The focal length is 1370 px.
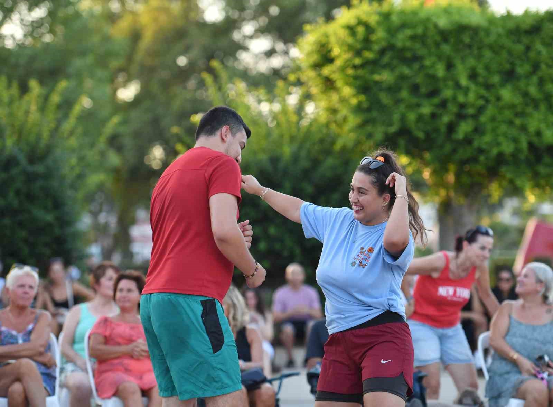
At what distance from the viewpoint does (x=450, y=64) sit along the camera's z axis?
25531 mm

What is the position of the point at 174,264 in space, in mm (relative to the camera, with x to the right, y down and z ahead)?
(-460, 275, 6187)

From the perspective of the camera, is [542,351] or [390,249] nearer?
[390,249]

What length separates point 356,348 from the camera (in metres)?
6.73

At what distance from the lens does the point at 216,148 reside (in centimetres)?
664

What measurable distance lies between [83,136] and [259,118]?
17757 mm

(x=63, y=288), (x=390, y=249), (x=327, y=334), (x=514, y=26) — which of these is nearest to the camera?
(x=390, y=249)

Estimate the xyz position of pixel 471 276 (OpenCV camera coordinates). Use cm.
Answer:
(170, 64, 1191)

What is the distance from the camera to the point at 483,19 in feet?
83.0

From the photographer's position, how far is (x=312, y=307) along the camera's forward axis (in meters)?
21.8

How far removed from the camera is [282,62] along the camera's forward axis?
1939 inches

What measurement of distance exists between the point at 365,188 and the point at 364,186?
1 centimetres

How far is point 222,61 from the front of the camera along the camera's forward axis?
163ft

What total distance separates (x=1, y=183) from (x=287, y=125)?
6.30 meters

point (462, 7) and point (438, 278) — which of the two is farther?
point (462, 7)

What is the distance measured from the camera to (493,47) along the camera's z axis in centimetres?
2525

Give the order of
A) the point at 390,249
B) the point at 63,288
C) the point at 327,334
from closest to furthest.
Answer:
the point at 390,249, the point at 327,334, the point at 63,288

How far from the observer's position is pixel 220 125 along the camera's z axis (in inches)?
263

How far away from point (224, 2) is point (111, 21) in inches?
417

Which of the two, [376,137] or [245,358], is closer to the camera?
[245,358]

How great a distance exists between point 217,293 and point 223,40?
43178 mm

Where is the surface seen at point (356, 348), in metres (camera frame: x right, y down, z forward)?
(0.39, 0.71, 6.73)

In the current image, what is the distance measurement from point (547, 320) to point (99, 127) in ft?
122
